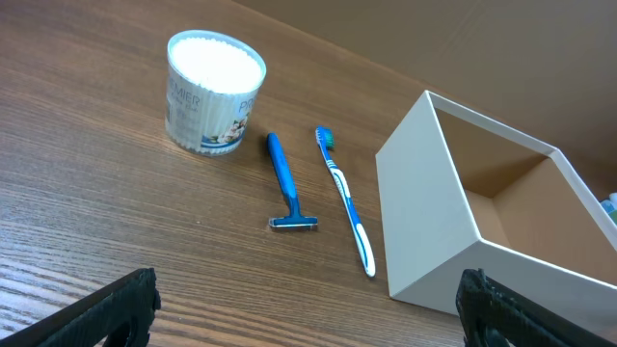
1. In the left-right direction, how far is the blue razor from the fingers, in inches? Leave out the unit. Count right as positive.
-0.9
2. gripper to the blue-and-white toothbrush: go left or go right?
right
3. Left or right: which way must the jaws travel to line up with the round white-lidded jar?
left
